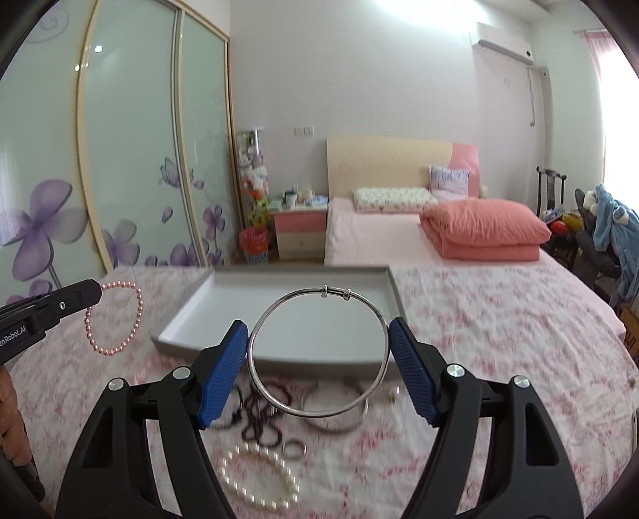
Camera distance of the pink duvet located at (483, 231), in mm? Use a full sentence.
The scene depth at the pink duvet located at (483, 231) is 997 millimetres.

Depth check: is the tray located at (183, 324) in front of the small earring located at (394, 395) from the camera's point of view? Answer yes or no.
no

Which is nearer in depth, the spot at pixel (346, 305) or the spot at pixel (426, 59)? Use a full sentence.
In the depth comparison of the spot at pixel (346, 305) and the spot at pixel (426, 59), the closer one is the spot at pixel (346, 305).

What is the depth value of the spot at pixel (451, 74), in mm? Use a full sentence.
The image puts the spot at pixel (451, 74) at a depth of 1628 millimetres.

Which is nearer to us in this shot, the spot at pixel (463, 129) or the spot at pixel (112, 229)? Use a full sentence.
The spot at pixel (463, 129) and the spot at pixel (112, 229) differ in depth, and the closer of them is the spot at pixel (112, 229).

